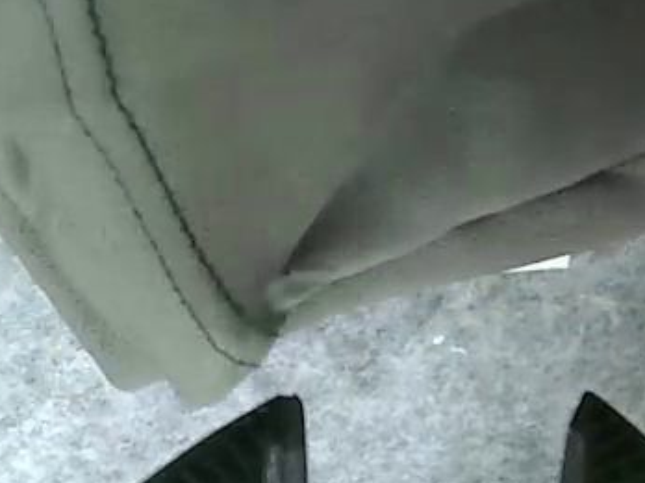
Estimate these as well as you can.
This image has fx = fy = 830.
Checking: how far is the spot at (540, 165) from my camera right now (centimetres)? 13.3 cm
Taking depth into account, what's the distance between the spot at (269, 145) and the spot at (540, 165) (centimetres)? 4.3 cm
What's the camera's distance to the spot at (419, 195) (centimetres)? 13.7 cm
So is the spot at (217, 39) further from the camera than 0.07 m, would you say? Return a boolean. True
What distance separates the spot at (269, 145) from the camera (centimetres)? 13.4 cm
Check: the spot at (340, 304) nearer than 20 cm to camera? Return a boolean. True
